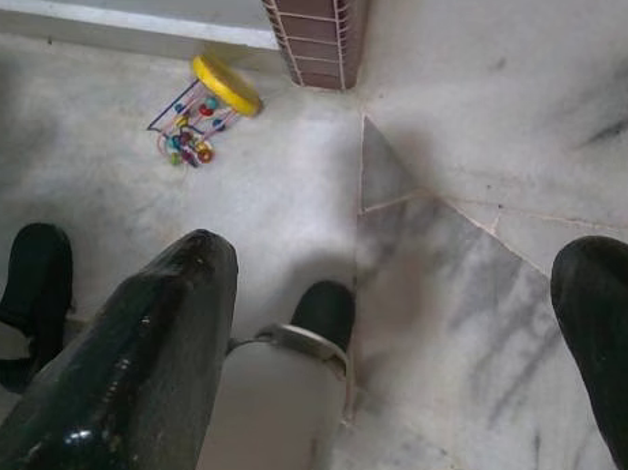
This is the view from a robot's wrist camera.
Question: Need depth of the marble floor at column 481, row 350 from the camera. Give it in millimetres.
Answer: 646 millimetres.

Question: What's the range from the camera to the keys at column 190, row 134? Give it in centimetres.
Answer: 67 centimetres.

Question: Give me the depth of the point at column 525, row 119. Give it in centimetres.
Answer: 65 centimetres.

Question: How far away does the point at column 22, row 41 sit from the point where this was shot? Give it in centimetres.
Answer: 70 centimetres.

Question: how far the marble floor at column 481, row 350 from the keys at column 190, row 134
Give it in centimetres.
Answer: 43 centimetres.

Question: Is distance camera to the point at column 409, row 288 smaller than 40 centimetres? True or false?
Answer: False.

